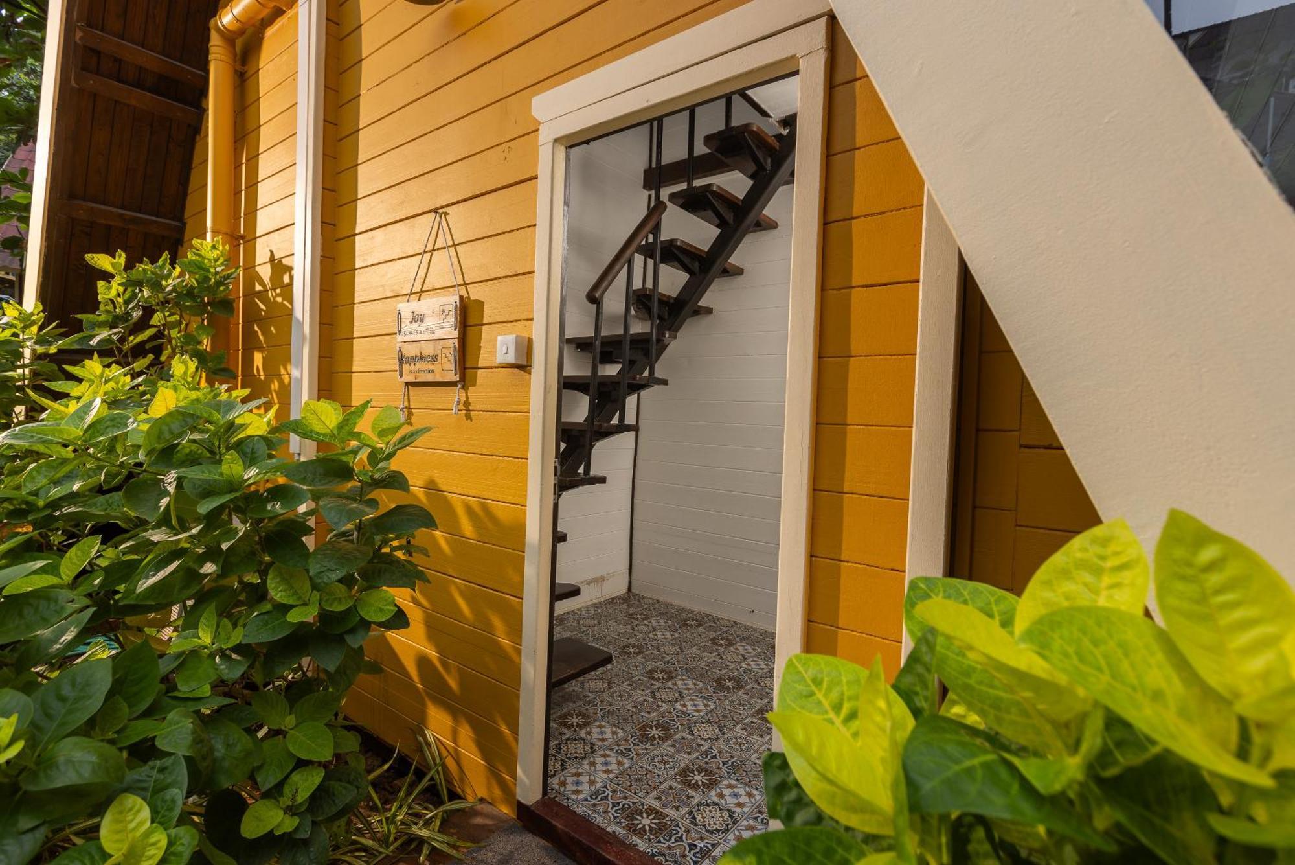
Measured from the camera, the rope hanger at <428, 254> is 6.9 feet away.
